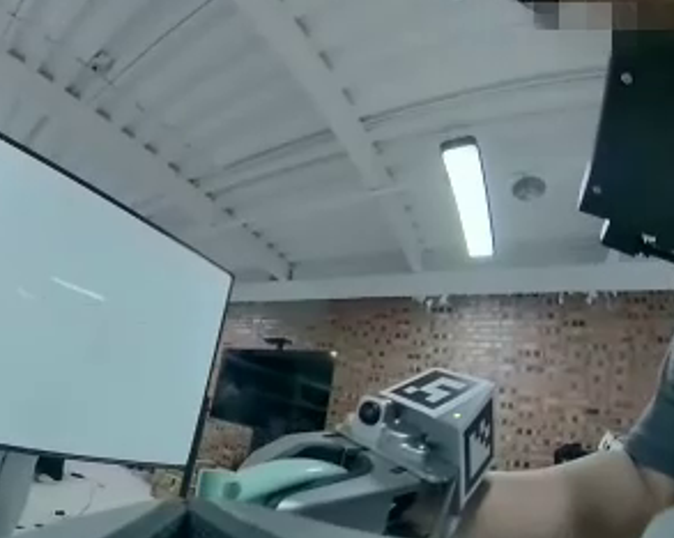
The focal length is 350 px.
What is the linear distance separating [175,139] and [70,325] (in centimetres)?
255.3

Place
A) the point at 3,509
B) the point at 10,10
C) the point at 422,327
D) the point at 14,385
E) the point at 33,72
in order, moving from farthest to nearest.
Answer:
the point at 422,327 > the point at 33,72 > the point at 10,10 > the point at 3,509 > the point at 14,385

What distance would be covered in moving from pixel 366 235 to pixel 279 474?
4397mm

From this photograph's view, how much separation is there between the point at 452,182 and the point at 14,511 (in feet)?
11.799

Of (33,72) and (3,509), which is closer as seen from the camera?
(3,509)

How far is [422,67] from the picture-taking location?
2.451m

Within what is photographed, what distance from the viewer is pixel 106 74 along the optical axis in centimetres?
226.5

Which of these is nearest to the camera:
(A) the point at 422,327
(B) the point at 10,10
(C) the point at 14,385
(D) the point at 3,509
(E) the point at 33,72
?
(C) the point at 14,385

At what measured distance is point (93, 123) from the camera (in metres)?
2.603

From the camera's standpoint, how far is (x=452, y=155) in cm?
243.9

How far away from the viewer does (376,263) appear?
16.131 feet

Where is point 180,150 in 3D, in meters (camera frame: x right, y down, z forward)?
(-1.483, -1.248, 3.196)

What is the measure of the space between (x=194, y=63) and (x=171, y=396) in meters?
2.382

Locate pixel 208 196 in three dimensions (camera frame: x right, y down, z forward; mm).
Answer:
(-1471, -901, 3927)

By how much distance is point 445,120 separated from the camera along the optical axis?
2877 mm

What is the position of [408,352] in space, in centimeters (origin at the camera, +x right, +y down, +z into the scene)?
(86.5, 96.5, 423.7)

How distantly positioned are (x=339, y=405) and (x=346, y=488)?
4264mm

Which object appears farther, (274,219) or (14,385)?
(274,219)

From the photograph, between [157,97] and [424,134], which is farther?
[424,134]

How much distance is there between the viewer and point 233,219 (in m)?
4.231

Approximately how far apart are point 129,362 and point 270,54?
225.7cm

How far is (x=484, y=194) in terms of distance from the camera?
9.081 feet

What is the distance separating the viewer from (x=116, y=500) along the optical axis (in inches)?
107.28
